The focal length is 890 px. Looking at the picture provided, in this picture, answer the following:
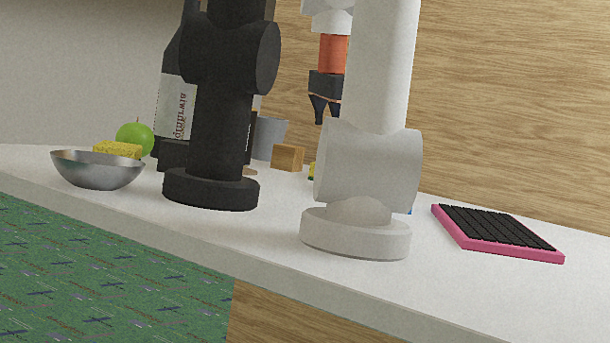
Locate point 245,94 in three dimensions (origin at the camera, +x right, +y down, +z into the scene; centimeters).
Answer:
(-7.7, -9.9, 114.1)

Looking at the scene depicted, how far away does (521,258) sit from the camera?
111.9 centimetres

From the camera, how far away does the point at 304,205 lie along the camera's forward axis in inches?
50.28

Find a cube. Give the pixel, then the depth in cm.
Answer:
(172, 154), 138.5 cm

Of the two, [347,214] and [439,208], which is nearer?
[347,214]

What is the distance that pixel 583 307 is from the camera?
894 millimetres

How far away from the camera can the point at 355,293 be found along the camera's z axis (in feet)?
2.677

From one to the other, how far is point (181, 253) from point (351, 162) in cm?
20.9

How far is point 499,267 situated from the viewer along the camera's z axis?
3.398 feet

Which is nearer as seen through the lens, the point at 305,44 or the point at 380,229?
the point at 380,229

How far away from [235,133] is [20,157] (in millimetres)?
379

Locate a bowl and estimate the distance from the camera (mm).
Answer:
(95, 173), 1100 mm

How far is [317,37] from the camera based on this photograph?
1829mm

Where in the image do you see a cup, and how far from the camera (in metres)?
(268, 136), 1.765 metres

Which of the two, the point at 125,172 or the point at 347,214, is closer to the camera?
the point at 347,214

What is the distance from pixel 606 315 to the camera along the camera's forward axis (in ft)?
2.878

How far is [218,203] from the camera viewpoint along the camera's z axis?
44.05 inches

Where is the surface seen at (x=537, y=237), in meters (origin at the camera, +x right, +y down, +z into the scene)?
(0.314, 0.089, 1.203)

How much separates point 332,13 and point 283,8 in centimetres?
52.1

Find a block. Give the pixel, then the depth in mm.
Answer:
(287, 158), 1659 mm

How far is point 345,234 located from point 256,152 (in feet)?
2.772
